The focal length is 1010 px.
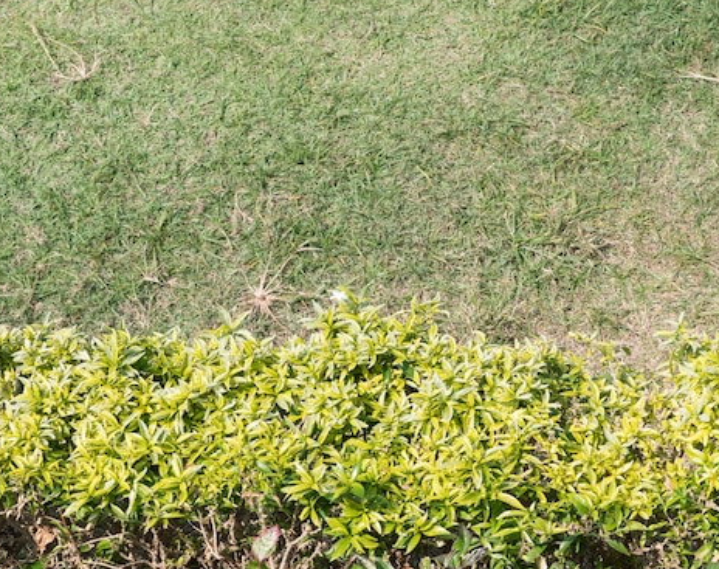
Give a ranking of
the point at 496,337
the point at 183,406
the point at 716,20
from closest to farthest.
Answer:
the point at 183,406 → the point at 496,337 → the point at 716,20

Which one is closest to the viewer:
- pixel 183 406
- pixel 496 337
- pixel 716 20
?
pixel 183 406

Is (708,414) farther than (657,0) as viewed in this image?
No

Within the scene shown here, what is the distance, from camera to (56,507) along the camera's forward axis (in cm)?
270

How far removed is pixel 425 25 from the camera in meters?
4.28

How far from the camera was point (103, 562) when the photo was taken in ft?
8.51

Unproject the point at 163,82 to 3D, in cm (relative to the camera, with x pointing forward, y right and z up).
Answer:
(407, -80, 82)

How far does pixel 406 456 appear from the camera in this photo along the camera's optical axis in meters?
2.65

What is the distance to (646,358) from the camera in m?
3.50

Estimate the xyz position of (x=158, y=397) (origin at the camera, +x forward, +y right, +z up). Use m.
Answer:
(2.73, -0.54, -0.30)

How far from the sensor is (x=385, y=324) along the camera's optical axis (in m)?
2.94

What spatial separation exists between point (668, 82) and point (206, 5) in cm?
196

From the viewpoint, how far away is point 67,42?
13.6 feet

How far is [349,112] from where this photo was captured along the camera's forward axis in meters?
4.01

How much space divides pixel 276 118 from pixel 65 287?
41.7 inches

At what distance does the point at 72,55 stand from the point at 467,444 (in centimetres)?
249

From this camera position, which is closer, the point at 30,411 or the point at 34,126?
the point at 30,411

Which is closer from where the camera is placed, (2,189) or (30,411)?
(30,411)

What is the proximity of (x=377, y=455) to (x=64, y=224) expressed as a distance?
1664 millimetres

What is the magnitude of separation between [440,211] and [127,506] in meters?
1.70

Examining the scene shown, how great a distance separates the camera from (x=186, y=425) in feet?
9.00

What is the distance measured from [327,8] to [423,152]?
0.88m

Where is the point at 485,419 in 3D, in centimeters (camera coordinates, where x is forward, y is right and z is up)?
(270, 33, -36)
